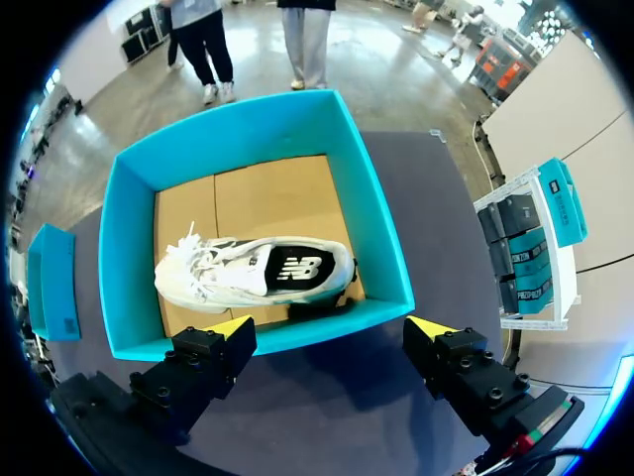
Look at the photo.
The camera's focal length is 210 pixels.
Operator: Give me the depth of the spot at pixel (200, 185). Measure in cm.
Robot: 31.7 centimeters
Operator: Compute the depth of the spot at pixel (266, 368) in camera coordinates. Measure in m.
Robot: 0.274 meters
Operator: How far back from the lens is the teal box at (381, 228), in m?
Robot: 0.214 meters
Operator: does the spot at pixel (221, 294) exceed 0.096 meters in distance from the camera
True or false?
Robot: True
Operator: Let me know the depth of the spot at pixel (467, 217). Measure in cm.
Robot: 38.8 centimeters
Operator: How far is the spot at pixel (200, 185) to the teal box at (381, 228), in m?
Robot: 0.322 meters
